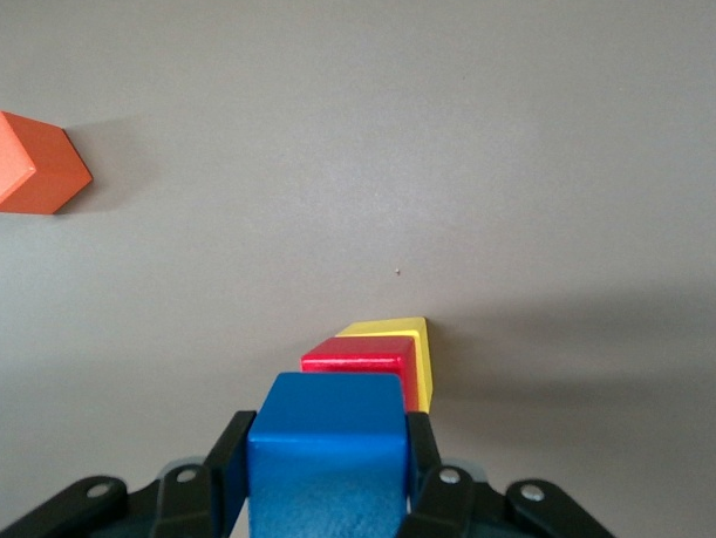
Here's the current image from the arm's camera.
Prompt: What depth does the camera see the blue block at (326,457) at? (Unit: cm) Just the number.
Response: 14.1

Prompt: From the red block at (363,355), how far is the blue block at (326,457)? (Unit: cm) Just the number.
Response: 6.8

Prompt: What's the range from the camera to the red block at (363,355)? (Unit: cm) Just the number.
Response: 20.5

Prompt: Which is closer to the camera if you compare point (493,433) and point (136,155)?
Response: point (493,433)

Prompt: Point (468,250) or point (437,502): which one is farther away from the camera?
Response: point (468,250)

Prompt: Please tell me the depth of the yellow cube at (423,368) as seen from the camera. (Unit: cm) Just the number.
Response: 25.7

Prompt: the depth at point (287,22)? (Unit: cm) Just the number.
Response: 30.4

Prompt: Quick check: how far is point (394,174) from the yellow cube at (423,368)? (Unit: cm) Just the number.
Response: 12.4

